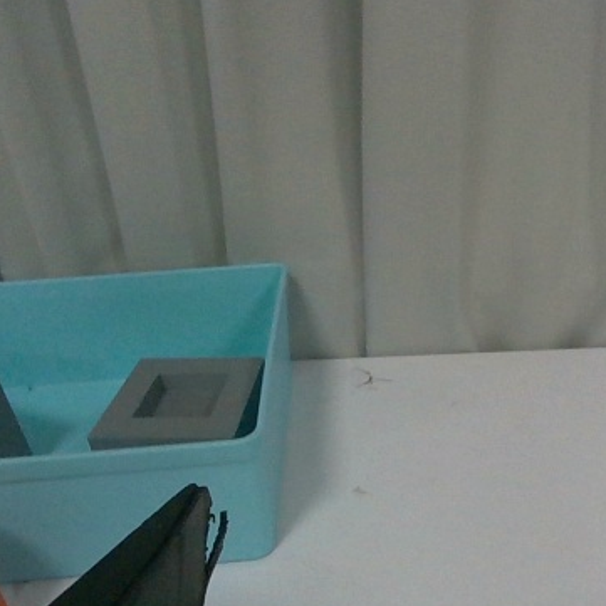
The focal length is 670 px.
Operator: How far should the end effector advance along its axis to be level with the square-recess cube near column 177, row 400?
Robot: 0.290 m
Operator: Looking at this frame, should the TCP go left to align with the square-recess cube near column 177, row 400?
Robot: yes
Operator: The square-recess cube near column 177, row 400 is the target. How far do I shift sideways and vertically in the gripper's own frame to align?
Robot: 0.159 m to the left, 0.189 m down
